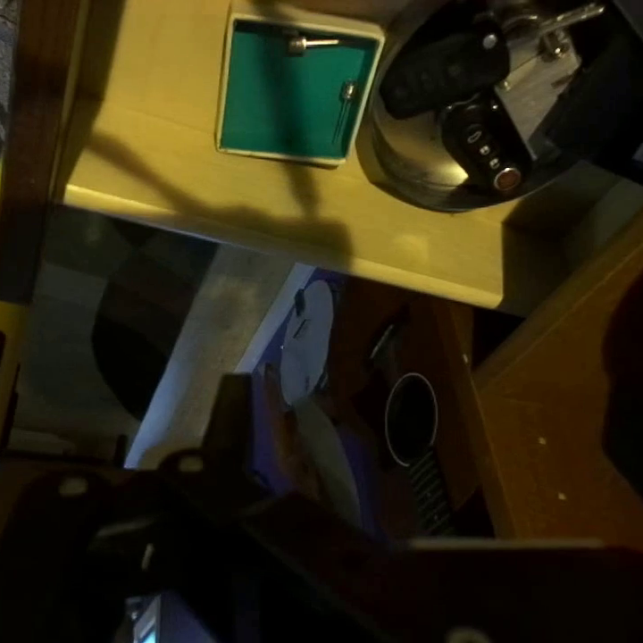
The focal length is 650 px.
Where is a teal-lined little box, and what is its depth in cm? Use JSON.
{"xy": [300, 54], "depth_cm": 31.2}
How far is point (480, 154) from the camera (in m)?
0.35
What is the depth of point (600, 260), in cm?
28.5
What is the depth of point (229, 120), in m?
0.33
